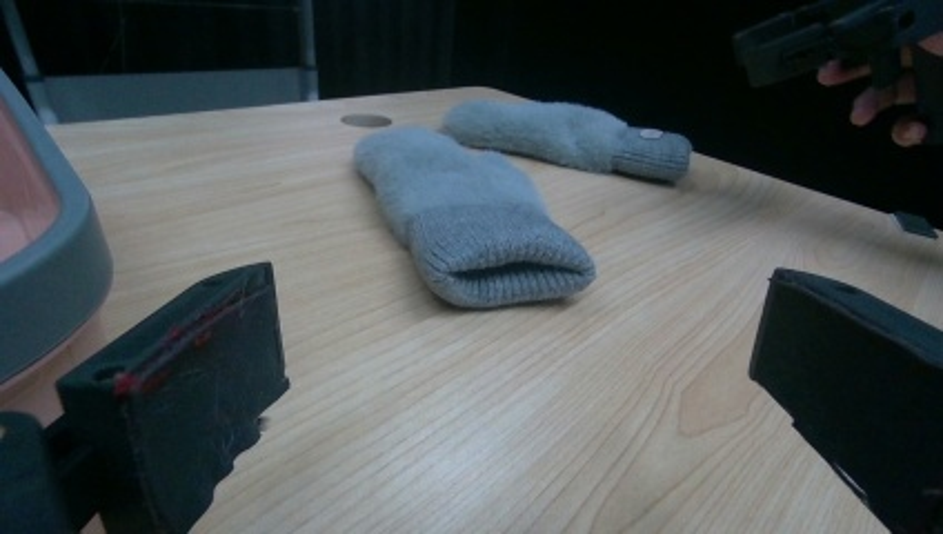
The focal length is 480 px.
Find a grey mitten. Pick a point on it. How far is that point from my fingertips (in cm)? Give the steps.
Where the fingertips would meet: at (512, 299), depth ≈ 11.4 cm
Grey mitten: at (568, 134), depth ≈ 41.5 cm
Forward = object depth - fingertip depth = 41.5 - 11.4 = 30.1 cm
Right of the fingertips ≈ 7.3 cm
Down from the fingertips ≈ -12.2 cm
Total distance = √(forward² + right² + down²) = √(30.1² + 7.3² + (-12.2)²) = 33.3 cm
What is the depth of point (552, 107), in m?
0.436
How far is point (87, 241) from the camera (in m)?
0.087
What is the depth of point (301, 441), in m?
0.157
